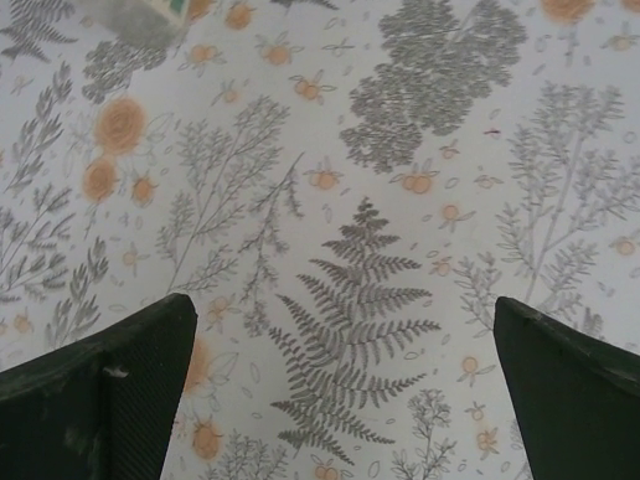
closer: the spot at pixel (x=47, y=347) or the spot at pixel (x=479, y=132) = The spot at pixel (x=479, y=132).
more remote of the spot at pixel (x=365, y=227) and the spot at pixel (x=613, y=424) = The spot at pixel (x=365, y=227).
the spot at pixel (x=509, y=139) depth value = 0.28 meters.
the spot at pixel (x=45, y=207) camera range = 0.37 meters.
